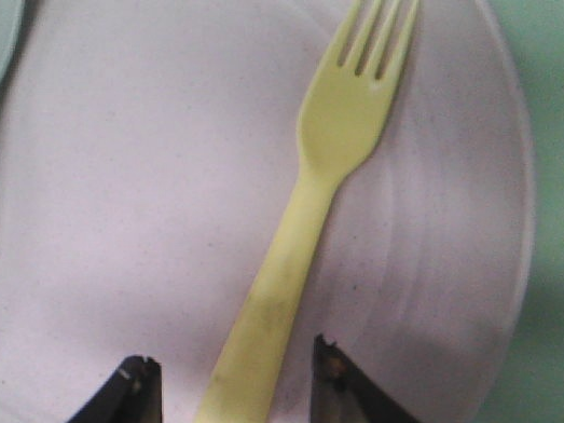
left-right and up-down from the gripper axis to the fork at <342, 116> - 0.033 m right / 0.051 m up
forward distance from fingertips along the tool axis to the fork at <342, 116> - 0.067 m
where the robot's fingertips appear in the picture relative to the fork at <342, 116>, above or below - below
